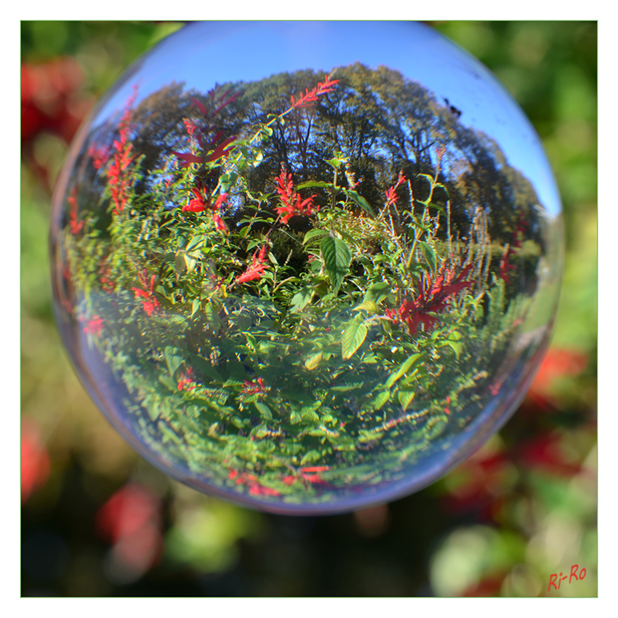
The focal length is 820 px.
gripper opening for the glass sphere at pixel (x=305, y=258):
80 mm
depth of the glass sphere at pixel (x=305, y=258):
120 mm
